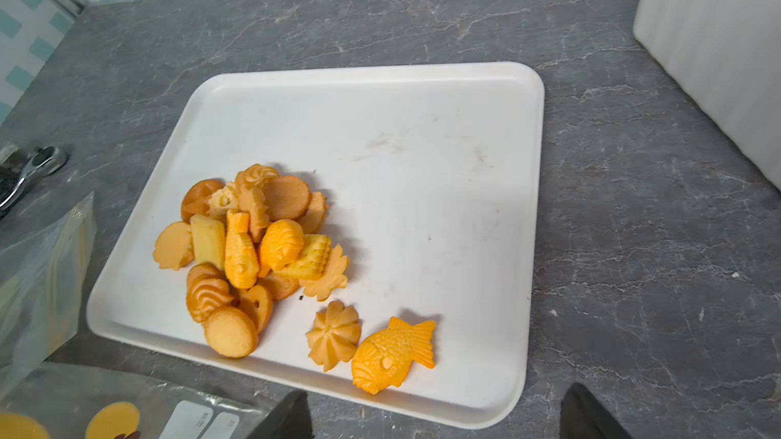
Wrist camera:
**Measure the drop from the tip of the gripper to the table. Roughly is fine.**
The tips are 146 mm up.

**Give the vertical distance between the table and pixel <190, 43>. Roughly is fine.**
Its height is 0 mm.

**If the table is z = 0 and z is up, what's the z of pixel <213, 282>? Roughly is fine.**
It's 30 mm up.

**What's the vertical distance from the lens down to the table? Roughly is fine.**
The camera is at 252 mm.

